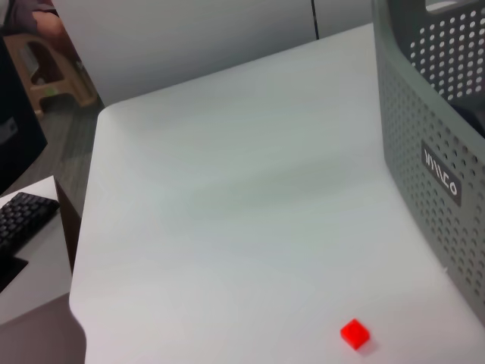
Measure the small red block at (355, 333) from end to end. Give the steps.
True size ~ 1.7 cm
Edges: (347, 342), (363, 326)
Size in pixels = sqrt((363 - 347)**2 + (342 - 326)**2) = 23 px
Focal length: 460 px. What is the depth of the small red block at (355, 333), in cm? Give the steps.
Distance = focal length * true size / size in pixels = 460 * 1.7 / 23 = 34.0 cm
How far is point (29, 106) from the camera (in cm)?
88.3
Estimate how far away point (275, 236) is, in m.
0.46
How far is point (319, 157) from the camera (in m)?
0.53
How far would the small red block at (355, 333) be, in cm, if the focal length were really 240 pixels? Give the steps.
Distance = focal length * true size / size in pixels = 240 * 1.7 / 23 = 17.7 cm
